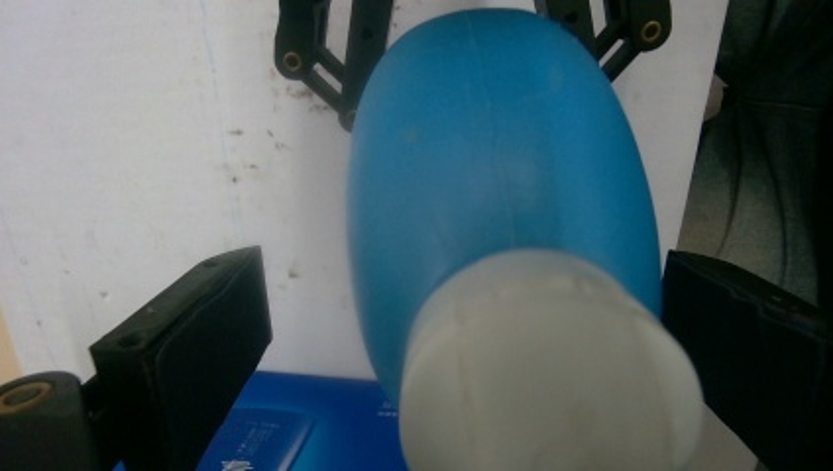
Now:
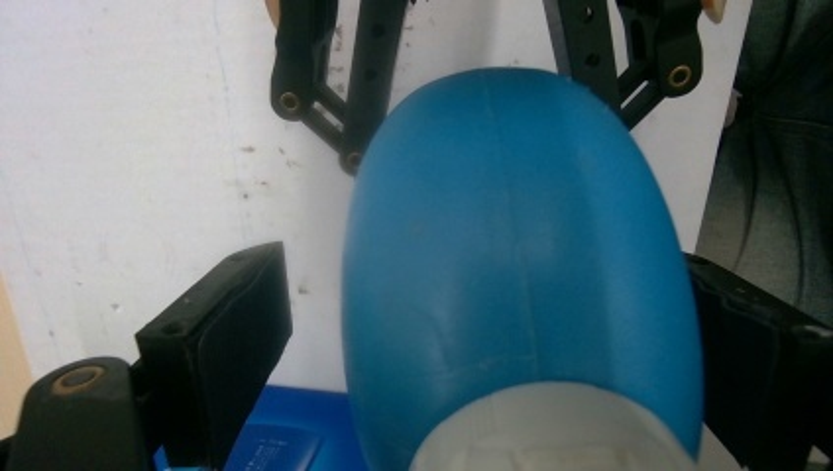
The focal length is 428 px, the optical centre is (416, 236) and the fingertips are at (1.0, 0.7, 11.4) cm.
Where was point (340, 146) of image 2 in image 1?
[339, 106]
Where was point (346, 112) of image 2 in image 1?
[344, 73]
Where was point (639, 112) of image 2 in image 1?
[617, 68]
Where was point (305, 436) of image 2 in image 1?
[298, 418]
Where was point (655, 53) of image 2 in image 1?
[628, 11]
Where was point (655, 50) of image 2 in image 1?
[627, 7]
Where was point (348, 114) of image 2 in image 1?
[346, 74]
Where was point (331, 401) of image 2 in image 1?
[325, 385]
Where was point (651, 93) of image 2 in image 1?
[626, 49]
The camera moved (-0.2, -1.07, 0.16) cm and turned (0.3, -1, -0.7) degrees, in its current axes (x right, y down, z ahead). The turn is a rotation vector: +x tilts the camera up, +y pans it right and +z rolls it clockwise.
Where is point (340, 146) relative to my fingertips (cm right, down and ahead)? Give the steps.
In image 1: (339, 106)
Lens distortion: small
Corrected for the turn = (339, 106) rotated by (-0.3, 1, 0.7) degrees = (348, 108)
Disparity in y = 108 - 146 = -38 px
Pixels from centre = 108 - 236 = -128 px
Depth = (focal length * move down - pixels from centre * move ahead) / disparity = (428 * (-1.07) - (-128) * 0.16) / (-38) = (-457.96 - (-20.48)) / (-38) = -437.48 / (-38) = 11.5 cm
Right of the camera = (x - centre x) * depth / focal length = (340 - 416) * 11.5 / 428 = -2.0 cm
Down from the camera = (y - centre y) * depth / focal length = (146 - 236) * 11.5 / 428 = -2.4 cm
Offset = (right, down, depth) - fingertips = (-2.0, -2.4, 11.5) - (1.0, 0.7, 11.4) = (-3.0, -3.1, 0.1) cm
Between the fingers? no
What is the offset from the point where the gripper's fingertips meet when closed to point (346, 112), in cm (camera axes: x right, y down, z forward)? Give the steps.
In image 1: (344, 73)
Lens distortion: small
Corrected for the turn = (344, 73) rotated by (-0.3, 1, 0.7) degrees = (354, 75)
Disparity in y = 75 - 112 = -37 px
Pixels from centre = 75 - 236 = -161 px
Depth = (focal length * move down - pixels from centre * move ahead) / disparity = (428 * (-1.07) - (-161) * 0.16) / (-37) = (-457.96 - (-25.76)) / (-37) = -432.2 / (-37) = 11.7 cm
Right of the camera = (x - centre x) * depth / focal length = (346 - 416) * 11.7 / 428 = -1.9 cm
Down from the camera = (y - centre y) * depth / focal length = (112 - 236) * 11.7 / 428 = -3.4 cm
Offset = (right, down, depth) - fingertips = (-1.9, -3.4, 11.7) - (1.0, 0.7, 11.4) = (-2.9, -4.1, 0.3) cm
Between the fingers? no
